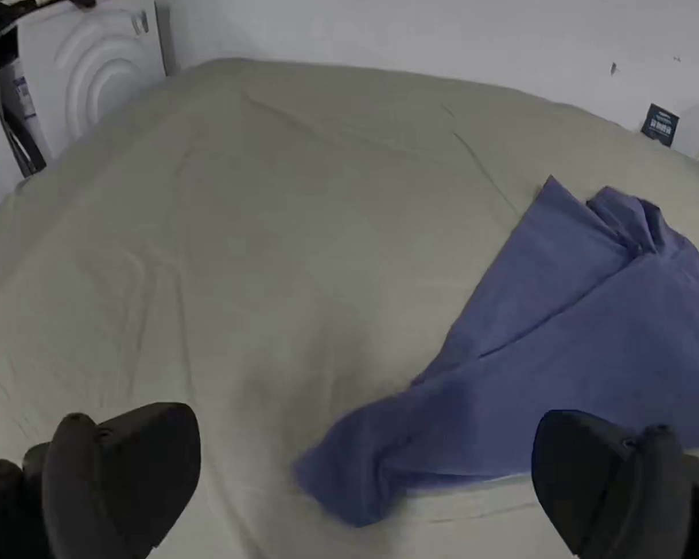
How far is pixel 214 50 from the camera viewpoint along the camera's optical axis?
0.925 m

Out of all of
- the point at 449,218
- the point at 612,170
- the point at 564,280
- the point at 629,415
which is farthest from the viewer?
the point at 612,170

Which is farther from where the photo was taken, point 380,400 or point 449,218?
point 449,218

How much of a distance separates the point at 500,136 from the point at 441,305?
16.37 inches

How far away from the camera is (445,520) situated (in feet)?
0.537

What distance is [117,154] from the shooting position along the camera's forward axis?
1.486ft

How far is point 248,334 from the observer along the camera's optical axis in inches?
9.88

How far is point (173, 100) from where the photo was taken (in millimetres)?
608

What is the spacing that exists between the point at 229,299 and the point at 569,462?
0.265 m

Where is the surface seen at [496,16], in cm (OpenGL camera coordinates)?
(43.4, 79.4, -69.6)

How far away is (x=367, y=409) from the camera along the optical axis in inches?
8.29

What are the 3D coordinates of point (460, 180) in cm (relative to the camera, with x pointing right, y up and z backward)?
(14.4, 12.8, -39.4)

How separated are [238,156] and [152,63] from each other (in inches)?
32.95

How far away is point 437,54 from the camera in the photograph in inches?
32.79

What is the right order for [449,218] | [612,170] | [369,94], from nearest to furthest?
1. [449,218]
2. [612,170]
3. [369,94]

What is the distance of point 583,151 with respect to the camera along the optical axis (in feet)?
1.686

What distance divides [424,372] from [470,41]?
1.019 meters

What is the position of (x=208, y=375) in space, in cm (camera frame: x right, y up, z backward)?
(-10.7, -7.3, -22.7)

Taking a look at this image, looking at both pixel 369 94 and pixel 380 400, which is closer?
pixel 380 400

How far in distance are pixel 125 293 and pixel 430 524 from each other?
0.320 meters

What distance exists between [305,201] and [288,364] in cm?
19.5

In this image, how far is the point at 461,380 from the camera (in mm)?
224

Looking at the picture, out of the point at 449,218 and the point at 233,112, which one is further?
the point at 233,112
